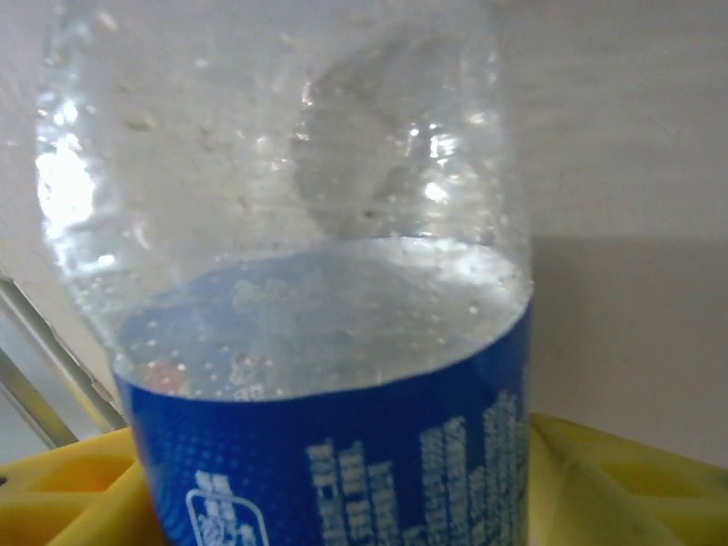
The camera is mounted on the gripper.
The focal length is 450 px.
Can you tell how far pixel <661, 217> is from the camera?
It's roughly 8.4 cm from the lens.
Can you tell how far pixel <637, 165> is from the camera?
It's roughly 8.2 cm from the lens.
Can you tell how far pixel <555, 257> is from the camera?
It's roughly 8.9 cm from the lens.
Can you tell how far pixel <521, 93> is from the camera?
It's roughly 7.9 cm from the lens.
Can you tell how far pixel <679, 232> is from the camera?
It's roughly 8.5 cm from the lens.
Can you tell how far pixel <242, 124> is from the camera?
It's roughly 8.7 cm from the lens.
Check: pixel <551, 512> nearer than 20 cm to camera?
Yes
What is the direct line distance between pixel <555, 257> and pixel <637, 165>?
Estimated: 2.2 cm.
